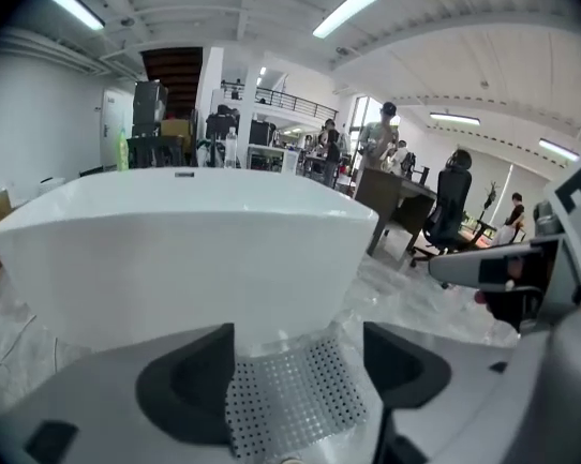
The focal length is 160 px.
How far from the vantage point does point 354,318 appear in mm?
733

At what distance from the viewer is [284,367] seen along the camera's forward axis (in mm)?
490

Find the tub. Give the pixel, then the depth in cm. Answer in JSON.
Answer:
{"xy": [177, 251], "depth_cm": 30.4}

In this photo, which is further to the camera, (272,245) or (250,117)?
(250,117)

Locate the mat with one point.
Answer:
(295, 401)

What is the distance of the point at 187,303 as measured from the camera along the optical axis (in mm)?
367

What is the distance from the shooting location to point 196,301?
37.4cm

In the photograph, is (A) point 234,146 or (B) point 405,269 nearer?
(A) point 234,146

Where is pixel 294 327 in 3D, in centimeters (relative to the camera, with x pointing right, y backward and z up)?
(1.0, -57.1, -37.3)

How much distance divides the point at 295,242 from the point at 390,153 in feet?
6.21

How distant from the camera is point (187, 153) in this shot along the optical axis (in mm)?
2711

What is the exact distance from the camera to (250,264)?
0.37 m

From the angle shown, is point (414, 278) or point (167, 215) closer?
point (167, 215)

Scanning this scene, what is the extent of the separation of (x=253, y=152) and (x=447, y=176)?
3050 millimetres

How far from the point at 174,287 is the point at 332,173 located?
326.5 cm

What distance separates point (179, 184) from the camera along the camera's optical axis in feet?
2.41

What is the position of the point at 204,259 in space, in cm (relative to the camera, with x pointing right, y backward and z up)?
(-19.0, -33.2, -5.8)

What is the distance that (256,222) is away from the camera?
33.5 cm

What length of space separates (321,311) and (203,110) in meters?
3.90
